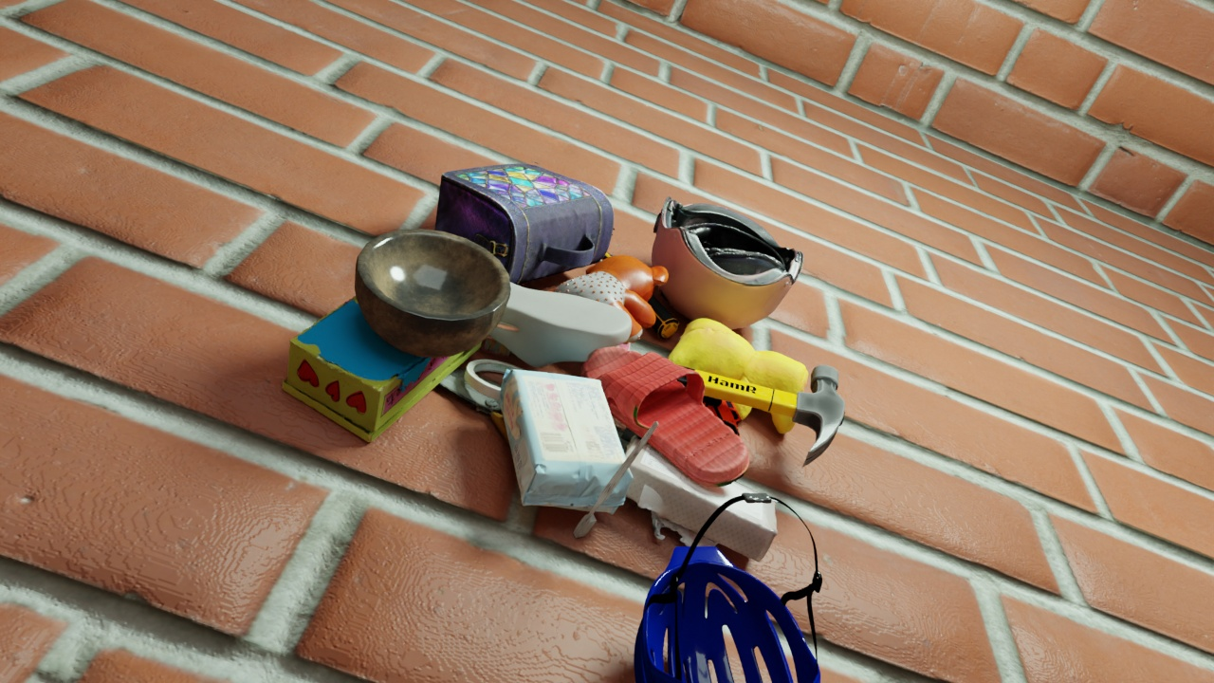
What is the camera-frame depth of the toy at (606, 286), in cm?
119.2
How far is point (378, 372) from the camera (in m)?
0.929
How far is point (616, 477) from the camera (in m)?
0.844
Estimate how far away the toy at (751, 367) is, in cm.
119.0
